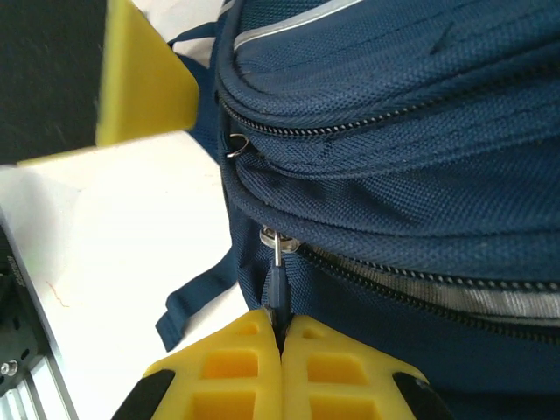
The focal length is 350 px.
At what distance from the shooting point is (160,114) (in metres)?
0.097

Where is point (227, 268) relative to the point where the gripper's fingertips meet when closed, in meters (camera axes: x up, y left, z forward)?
(-0.010, 0.039, 0.164)

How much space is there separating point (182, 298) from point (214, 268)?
0.108 feet

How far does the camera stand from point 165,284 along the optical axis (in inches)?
11.28

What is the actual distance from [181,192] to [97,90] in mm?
233

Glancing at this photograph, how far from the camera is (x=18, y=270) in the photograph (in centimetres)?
36.1

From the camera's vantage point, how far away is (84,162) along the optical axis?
1.214ft

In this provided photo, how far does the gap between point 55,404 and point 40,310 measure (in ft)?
0.295

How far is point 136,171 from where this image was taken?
13.18 inches

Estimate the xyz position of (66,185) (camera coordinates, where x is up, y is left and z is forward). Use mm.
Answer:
(26, 231, 371)

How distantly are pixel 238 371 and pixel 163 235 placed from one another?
24.7cm

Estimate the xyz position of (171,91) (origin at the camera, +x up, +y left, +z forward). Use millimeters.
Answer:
(34, 31, 99)

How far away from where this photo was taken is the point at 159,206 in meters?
0.312

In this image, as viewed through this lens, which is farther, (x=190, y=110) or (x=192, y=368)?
(x=190, y=110)

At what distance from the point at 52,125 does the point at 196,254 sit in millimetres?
215

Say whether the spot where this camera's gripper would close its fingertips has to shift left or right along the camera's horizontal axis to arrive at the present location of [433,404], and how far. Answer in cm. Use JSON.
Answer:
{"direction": "right", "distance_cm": 2.3}

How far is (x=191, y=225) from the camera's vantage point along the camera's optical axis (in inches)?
11.51

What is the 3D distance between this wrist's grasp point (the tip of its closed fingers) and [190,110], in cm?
7.5

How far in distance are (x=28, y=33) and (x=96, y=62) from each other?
1.3cm

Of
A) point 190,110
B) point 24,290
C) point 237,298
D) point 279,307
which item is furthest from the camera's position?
point 24,290

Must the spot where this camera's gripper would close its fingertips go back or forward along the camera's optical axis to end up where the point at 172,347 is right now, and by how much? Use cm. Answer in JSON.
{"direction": "forward", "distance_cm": 16.9}

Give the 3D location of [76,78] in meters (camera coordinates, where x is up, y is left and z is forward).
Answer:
(0.029, 0.045, 0.076)

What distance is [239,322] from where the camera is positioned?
0.275ft

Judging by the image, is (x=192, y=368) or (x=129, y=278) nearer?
(x=192, y=368)

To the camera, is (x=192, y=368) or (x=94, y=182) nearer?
(x=192, y=368)

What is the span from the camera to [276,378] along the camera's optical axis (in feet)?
0.199

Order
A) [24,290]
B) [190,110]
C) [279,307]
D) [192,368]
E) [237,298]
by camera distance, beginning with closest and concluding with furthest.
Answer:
[192,368] → [279,307] → [190,110] → [237,298] → [24,290]
